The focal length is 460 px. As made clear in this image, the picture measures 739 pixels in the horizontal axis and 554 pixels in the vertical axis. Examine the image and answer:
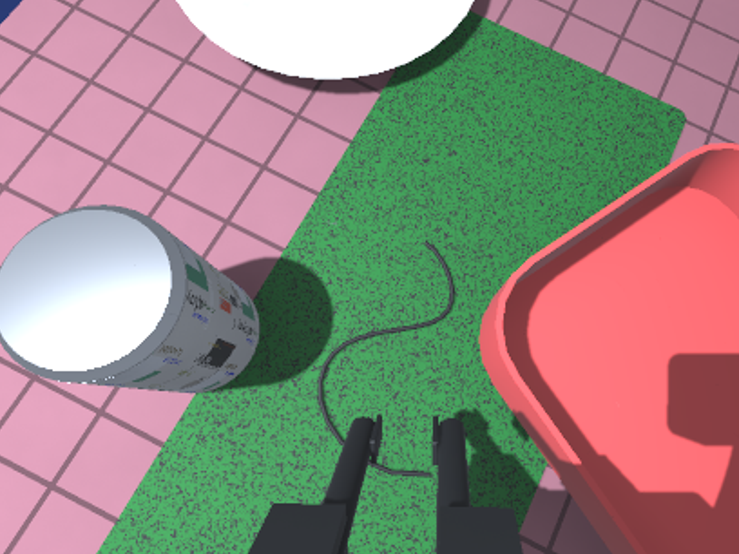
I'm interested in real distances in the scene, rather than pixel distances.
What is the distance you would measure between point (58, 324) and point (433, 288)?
19.4 cm

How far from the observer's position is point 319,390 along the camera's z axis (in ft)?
0.94

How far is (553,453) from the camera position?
241 mm

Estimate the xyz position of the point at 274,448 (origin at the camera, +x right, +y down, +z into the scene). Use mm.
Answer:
(-54, 104, 280)

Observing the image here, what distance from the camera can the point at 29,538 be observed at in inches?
10.96

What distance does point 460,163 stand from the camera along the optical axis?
1.073 feet

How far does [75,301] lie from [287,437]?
0.14 meters

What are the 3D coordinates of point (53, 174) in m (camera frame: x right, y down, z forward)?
(-0.205, -0.066, 0.345)

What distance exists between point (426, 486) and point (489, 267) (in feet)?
0.48

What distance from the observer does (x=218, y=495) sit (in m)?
0.28

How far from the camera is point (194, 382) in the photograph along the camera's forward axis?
0.835 feet

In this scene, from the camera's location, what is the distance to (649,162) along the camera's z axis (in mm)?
318

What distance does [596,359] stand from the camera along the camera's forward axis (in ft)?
0.91
